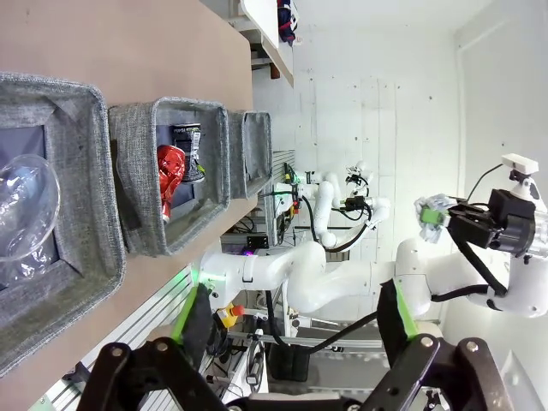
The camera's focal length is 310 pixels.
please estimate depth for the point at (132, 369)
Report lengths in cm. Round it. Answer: Approximately 9 centimetres.
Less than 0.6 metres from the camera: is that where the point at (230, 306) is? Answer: No.
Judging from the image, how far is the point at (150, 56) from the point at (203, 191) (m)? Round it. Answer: Approximately 0.30 metres.
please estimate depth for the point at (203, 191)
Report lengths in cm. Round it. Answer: Approximately 65 centimetres.
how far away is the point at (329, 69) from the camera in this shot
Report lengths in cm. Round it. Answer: Approximately 305 centimetres.
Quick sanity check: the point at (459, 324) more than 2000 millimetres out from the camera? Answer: Yes.
